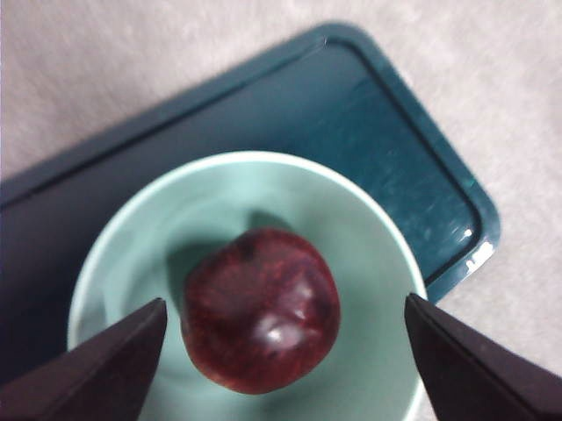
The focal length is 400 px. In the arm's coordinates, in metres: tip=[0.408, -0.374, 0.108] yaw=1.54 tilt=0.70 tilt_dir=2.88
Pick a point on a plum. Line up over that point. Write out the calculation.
Plum: pixel (261, 310)
Going straight down, the gripper lands at: (282, 310)
Gap right in the picture ~ -0.007 m
Gap up in the picture ~ 0.000 m
Picture right, in the arm's axes = (cos(yaw), sin(yaw)) = (cos(1.54), sin(1.54)) = (0.031, 1.000)
Picture up, in the arm's axes = (-sin(yaw), cos(yaw)) = (-1.000, 0.031)
Move = gap right * picture right + gap up * picture up = -0.007 * (0.031, 1.000) + 0.000 * (-1.000, 0.031) = (0.000, -0.007) m
Goal = tip + move = (0.408, -0.374) + (0.000, -0.007) = (0.408, -0.381) m
Distance to move = sqrt(0.000**2 + (-0.007)**2) = 0.007 m
Lined up before moving (within 0.02 m)? 0.007 < 0.02, so yes
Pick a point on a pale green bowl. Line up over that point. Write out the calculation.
Pale green bowl: pixel (369, 254)
Going straight down, the gripper lands at: (282, 310)
Gap right in the picture ~ 0.039 m
Gap up in the picture ~ 0.024 m
Picture right, in the arm's axes = (cos(yaw), sin(yaw)) = (cos(1.54), sin(1.54)) = (0.031, 1.000)
Picture up, in the arm's axes = (-sin(yaw), cos(yaw)) = (-1.000, 0.031)
Move = gap right * picture right + gap up * picture up = 0.039 * (0.031, 1.000) + 0.024 * (-1.000, 0.031) = (-0.023, 0.040) m
Goal = tip + move = (0.408, -0.374) + (-0.023, 0.040) = (0.385, -0.334) m
Distance to move = sqrt((-0.023)**2 + 0.040**2) = 0.046 m
Lined up before moving (within 0.02 m)? 0.046 >= 0.02, so no
